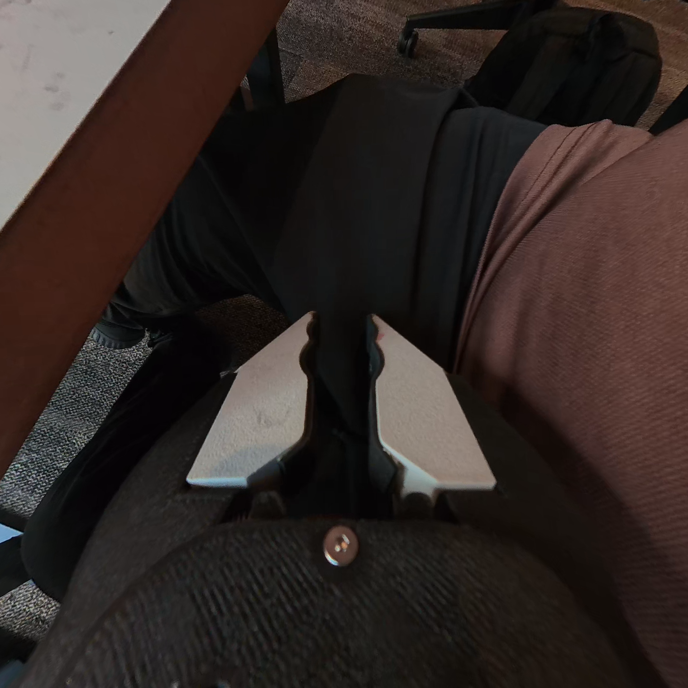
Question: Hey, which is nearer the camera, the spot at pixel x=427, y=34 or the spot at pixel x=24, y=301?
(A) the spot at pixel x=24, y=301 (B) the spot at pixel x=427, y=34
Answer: (A)

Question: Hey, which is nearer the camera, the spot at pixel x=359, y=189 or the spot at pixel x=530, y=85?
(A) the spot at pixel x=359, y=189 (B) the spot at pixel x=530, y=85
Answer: (A)

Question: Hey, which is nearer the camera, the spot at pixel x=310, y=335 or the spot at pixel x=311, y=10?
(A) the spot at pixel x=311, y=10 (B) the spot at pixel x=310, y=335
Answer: (B)

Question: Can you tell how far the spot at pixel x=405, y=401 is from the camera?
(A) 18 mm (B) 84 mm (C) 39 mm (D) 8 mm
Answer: (B)

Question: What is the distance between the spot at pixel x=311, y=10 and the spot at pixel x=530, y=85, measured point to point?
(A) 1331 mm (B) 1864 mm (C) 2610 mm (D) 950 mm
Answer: (D)

